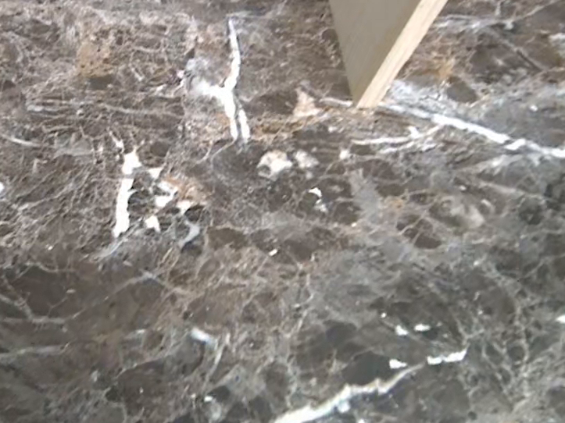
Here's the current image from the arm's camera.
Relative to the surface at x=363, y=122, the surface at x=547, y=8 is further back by 2.8 inches.
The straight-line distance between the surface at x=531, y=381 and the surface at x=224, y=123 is 6.5 inches.
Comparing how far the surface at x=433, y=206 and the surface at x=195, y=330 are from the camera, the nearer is the surface at x=195, y=330.
